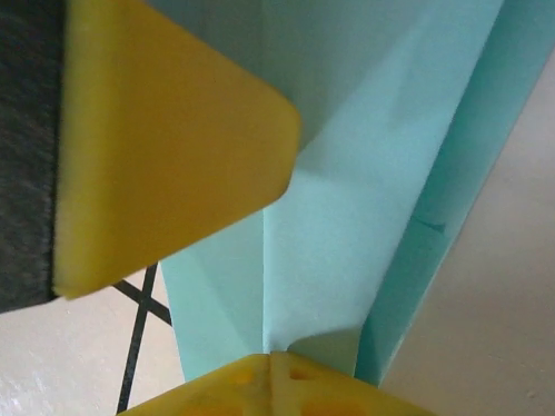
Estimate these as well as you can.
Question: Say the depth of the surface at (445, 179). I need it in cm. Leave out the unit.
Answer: 7.6

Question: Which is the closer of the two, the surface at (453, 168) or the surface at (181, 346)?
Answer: surface at (453, 168)

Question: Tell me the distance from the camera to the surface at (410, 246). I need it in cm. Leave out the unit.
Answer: 8.0

